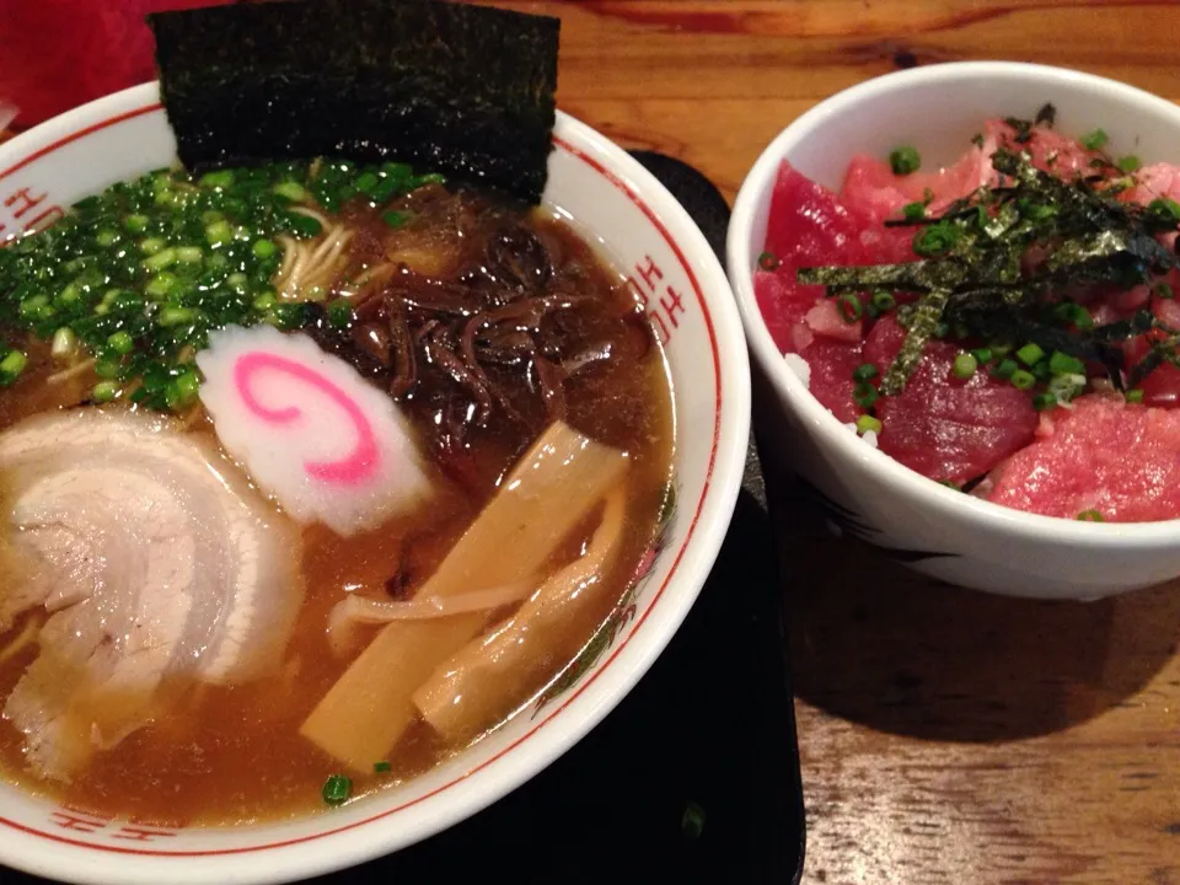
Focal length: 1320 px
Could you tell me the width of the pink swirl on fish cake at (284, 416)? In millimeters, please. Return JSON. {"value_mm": 20}
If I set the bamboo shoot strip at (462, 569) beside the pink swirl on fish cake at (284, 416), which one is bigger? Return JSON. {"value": "bamboo shoot strip"}
